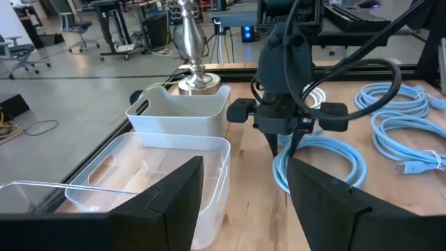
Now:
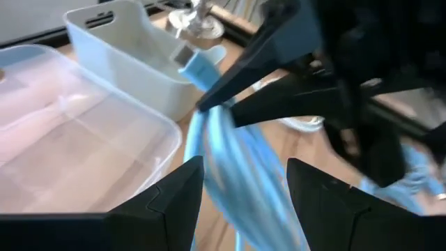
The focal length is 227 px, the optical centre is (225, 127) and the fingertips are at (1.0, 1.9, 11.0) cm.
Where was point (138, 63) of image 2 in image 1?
[181, 116]
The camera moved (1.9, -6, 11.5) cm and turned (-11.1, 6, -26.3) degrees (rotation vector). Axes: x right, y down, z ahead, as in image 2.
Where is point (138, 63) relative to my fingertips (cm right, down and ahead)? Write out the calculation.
Match in image 1: (181, 116)
Lens distortion: small
Without the rotation = (181, 116) rotated by (11.1, -6, 26.3) degrees = (175, 46)
Disparity in x = 175 - 138 = 37 px
Pixels from centre = 175 - 225 = -50 px
Depth = (focal length × move right - pixels from centre × move ahead) / disparity = (227 × 1.9 - (-50) × 11.5) / 37 = (431.3 - (-575)) / 37 = 1006.3 / 37 = 27.2 cm
Right of the camera = (x - centre x) × depth / focal length = (138 - 225) × 27.2 / 227 = -10.4 cm
Down from the camera = (y - centre y) × depth / focal length = (63 - 127) × 27.2 / 227 = -7.7 cm
Offset = (right, down, depth) - fingertips = (-10.4, -7.7, 27.2) - (1.0, 1.9, 11.0) = (-11.4, -9.6, 16.2) cm
Would the fingertips close on that exact spot? no
